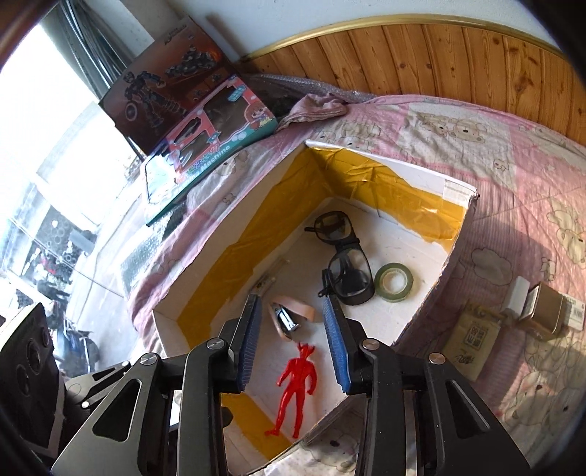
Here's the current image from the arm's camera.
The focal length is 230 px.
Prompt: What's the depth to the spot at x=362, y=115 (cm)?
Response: Close to 47.0cm.

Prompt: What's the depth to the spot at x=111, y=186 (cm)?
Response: Close to 385.9cm.

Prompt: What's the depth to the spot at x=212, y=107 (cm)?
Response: Close to 58.6cm.

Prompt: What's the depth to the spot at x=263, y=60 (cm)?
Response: Close to 55.5cm.

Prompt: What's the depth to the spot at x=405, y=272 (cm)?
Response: Close to 24.7cm.

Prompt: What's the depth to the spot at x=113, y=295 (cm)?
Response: Close to 240.6cm.

